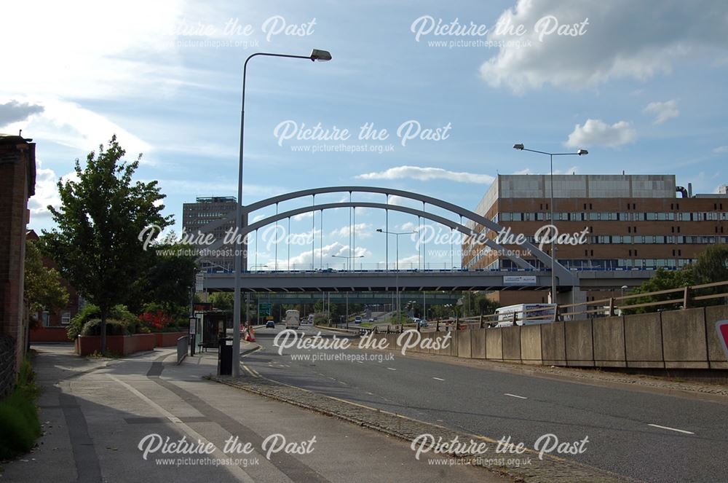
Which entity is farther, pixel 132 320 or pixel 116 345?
pixel 132 320

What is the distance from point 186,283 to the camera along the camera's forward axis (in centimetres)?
5931

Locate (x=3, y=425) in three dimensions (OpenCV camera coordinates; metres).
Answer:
(-4.57, 2.33, 9.09)

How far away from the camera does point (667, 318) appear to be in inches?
727

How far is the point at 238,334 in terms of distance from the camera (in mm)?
21281

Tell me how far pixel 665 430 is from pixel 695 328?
7087mm

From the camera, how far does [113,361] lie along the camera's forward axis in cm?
2780

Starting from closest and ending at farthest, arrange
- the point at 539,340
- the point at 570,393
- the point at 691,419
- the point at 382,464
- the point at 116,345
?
the point at 382,464 → the point at 691,419 → the point at 570,393 → the point at 539,340 → the point at 116,345

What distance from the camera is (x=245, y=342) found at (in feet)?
204

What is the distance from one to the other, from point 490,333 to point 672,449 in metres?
23.5

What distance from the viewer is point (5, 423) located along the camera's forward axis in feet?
29.9

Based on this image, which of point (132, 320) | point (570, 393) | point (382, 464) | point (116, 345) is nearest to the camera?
point (382, 464)

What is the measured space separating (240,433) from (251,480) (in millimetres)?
3097

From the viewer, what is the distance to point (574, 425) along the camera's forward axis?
1197cm

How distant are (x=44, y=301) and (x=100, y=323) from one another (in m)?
7.67

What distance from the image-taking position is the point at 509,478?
7629mm

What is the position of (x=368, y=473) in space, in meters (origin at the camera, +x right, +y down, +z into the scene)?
(0.04, 2.59, 8.00)

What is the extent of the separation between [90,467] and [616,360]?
55.2ft

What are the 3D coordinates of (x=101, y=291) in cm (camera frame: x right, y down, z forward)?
(-1135, 214, 3100)

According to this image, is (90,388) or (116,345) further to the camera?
(116,345)

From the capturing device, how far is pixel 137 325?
1652 inches

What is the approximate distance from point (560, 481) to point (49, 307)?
38.9m

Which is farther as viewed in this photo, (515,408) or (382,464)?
(515,408)
